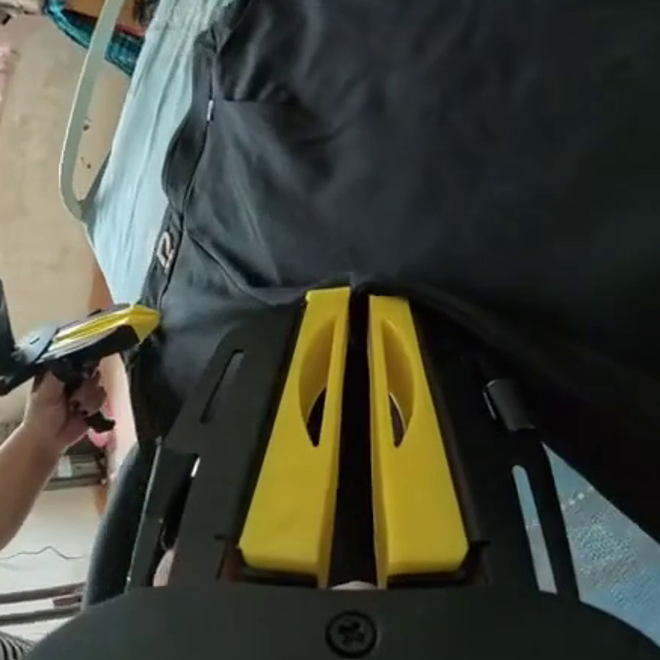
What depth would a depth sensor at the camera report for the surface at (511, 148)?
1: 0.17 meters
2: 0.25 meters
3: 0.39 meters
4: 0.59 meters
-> 1
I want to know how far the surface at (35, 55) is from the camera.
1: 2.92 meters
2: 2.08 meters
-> 2
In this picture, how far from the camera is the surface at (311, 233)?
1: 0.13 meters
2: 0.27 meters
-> 2
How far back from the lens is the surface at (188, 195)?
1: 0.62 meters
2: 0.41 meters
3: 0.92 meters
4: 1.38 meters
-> 2
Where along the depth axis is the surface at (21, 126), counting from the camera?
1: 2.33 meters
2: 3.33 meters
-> 1
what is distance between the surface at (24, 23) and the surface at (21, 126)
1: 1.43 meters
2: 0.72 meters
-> 2
